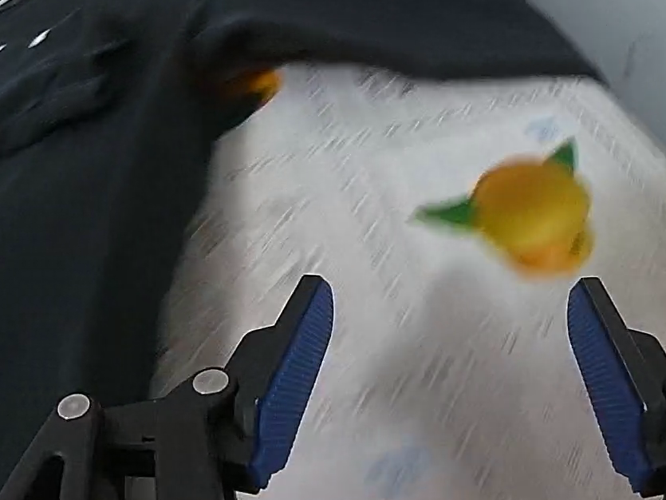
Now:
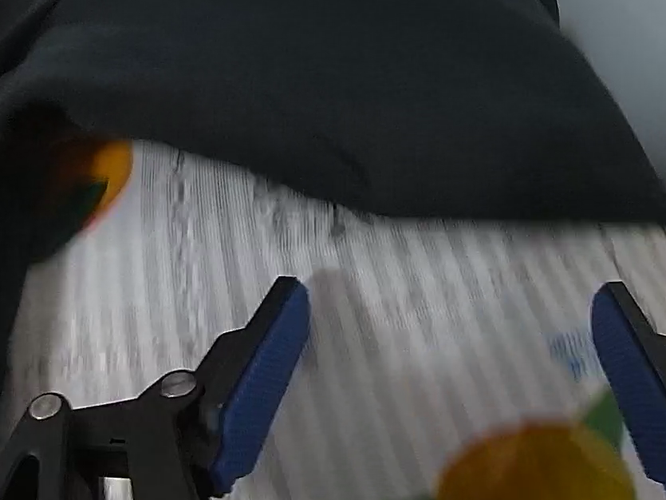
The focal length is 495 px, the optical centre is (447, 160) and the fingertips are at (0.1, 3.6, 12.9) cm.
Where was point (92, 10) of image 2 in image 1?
[231, 9]
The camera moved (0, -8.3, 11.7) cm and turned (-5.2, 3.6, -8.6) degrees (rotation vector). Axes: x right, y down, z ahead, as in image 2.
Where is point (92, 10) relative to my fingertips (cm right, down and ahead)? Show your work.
In image 1: (231, 9)
Lens distortion: too large to triangulate
Depth by eye ~ 14.8 cm
Right of the camera ~ -13.7 cm
Down from the camera ~ -5.8 cm
From the fingertips = (right, down, depth) - fingertips = (-13.7, -5.8, 14.8) - (0.1, 3.6, 12.9) = (-13.8, -9.4, 1.9) cm
If I closed now, would that point be between the fingertips? no
